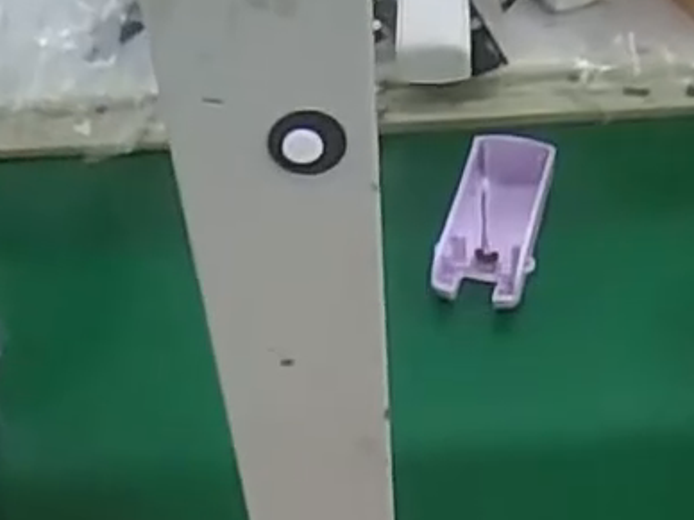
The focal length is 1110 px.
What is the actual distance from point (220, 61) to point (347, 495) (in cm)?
15.1

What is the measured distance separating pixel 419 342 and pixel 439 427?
4.4cm

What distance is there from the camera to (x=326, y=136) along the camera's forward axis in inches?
8.53

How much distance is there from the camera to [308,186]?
22.5cm

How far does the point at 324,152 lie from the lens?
217 mm

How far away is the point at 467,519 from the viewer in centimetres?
55.8

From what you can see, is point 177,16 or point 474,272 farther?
point 474,272

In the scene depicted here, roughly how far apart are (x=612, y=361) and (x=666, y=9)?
27.9 centimetres

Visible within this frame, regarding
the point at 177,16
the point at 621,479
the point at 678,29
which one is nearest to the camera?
the point at 177,16

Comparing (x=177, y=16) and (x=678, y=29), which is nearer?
(x=177, y=16)

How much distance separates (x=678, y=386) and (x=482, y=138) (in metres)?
0.170

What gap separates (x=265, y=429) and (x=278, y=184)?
8.5cm

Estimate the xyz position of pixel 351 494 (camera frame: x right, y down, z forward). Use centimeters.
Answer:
(0.1, 6.5, 31.1)

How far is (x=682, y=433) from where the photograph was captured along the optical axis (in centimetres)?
55.5

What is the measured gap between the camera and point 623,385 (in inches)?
22.01

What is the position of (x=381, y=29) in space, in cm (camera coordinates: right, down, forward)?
(2.1, -13.9, 66.8)

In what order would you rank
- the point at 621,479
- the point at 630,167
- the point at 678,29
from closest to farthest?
the point at 621,479, the point at 630,167, the point at 678,29

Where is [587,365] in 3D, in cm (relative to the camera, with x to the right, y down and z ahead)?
(12.2, 5.3, 56.1)

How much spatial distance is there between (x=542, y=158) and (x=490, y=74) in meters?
0.083

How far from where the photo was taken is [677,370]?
559 millimetres

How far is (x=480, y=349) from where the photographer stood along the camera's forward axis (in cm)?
56.4

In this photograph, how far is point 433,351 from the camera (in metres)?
0.564

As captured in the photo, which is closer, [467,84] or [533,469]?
[533,469]
